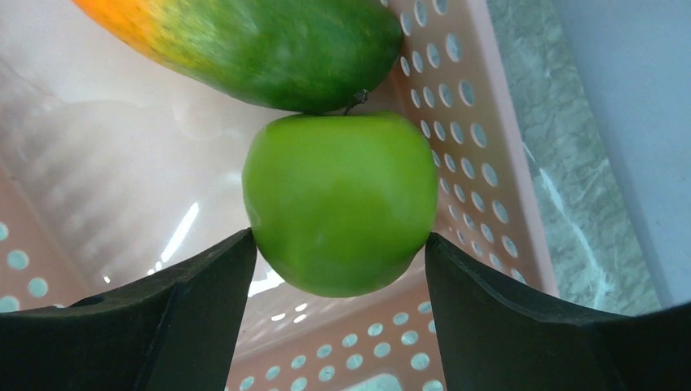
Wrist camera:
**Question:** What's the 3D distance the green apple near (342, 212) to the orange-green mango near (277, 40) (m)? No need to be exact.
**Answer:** I'd say 0.06 m.

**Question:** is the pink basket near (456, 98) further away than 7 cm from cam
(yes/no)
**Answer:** Yes

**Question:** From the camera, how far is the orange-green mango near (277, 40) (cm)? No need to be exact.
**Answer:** It's about 11 cm away.

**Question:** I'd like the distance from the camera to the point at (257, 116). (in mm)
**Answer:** Roughly 174 mm from the viewpoint.

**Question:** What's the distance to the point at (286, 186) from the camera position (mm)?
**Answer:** Around 118 mm.

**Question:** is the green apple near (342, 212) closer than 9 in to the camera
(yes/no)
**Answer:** Yes

